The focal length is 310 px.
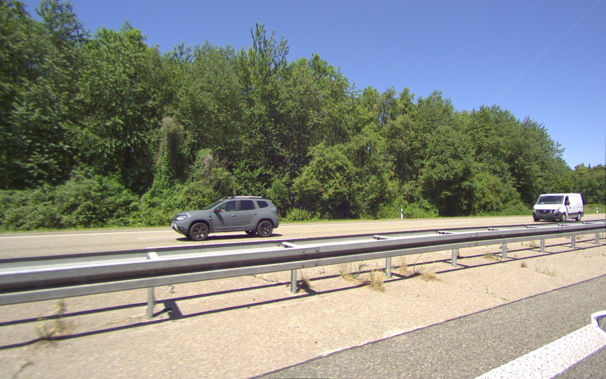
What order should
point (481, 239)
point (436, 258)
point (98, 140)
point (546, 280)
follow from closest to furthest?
point (546, 280)
point (481, 239)
point (436, 258)
point (98, 140)

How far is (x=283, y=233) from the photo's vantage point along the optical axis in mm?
13763

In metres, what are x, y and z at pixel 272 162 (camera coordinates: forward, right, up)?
(31.50, -3.30, 2.85)

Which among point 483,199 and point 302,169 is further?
point 483,199

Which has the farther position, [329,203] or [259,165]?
[329,203]

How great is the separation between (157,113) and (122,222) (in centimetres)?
957

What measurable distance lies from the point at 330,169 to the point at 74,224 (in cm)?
2146

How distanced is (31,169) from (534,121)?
7572 centimetres

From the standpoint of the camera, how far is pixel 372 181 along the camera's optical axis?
34565 millimetres

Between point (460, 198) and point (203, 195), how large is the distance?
3290cm

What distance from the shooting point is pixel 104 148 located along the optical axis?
75.9ft

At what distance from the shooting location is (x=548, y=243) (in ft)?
33.7

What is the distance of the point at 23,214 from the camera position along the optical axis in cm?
1964

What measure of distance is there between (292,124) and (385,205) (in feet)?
46.7

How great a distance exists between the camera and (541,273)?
20.4ft

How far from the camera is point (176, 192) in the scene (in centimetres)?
2502

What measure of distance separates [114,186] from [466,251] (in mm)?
23712

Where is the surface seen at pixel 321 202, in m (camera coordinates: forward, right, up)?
(31.71, 1.68, -1.03)

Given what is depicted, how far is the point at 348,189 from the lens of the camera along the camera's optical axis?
106 ft

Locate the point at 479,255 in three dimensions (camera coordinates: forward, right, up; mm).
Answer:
(7954, 4454, -1559)

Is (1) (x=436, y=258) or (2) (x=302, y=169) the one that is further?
(2) (x=302, y=169)

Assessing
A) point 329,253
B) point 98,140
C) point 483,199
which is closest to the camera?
point 329,253

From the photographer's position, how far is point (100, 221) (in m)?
21.9
